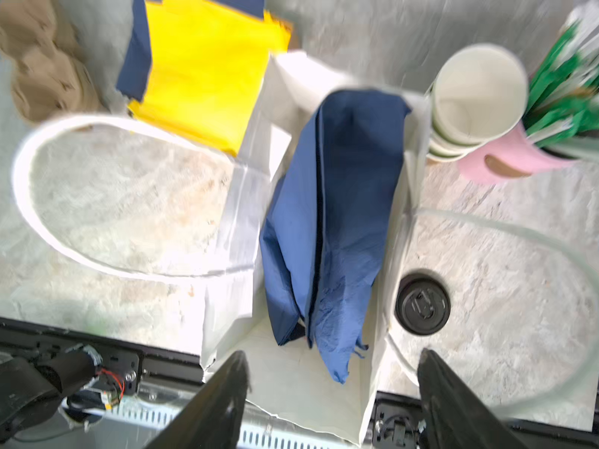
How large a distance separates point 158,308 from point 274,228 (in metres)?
0.39

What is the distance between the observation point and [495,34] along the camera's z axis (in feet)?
1.21

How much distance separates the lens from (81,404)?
0.50 meters

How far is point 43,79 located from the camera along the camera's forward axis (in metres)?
0.46

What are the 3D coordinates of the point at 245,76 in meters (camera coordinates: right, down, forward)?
(-0.082, -0.220, 0.411)

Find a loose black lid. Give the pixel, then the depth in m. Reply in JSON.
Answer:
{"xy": [422, 303], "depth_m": 0.368}

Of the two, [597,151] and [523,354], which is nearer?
[597,151]

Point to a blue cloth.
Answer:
(336,195)

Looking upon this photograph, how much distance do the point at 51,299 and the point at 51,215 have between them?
0.14 m

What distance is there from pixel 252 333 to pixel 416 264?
11.13 inches

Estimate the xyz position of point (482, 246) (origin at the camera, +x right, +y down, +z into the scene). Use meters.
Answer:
(0.296, 0.033, 0.374)

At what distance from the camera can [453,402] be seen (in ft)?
0.20

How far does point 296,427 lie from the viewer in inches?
17.05

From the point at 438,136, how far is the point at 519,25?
31.2cm

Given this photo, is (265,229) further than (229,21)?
No

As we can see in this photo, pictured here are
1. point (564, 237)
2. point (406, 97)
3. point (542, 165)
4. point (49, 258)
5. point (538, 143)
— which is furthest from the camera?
point (49, 258)

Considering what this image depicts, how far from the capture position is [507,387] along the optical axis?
0.37 meters

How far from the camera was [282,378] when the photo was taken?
7.82 inches

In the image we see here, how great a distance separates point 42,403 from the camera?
396 mm
